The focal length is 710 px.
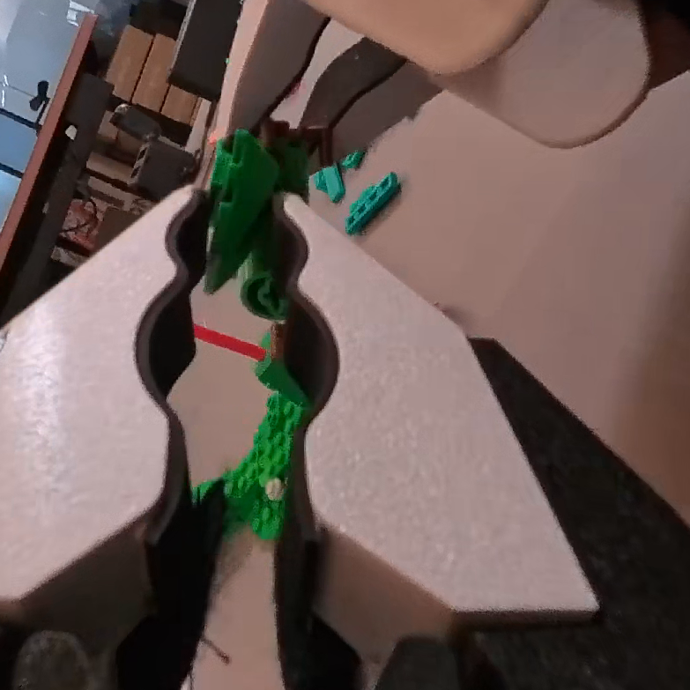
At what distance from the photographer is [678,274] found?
15.5 centimetres

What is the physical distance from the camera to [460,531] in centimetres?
7.5

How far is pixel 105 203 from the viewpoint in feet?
12.741

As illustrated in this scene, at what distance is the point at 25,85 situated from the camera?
145.41 inches

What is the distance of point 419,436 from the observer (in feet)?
0.277

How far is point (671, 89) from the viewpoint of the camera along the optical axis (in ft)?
0.562
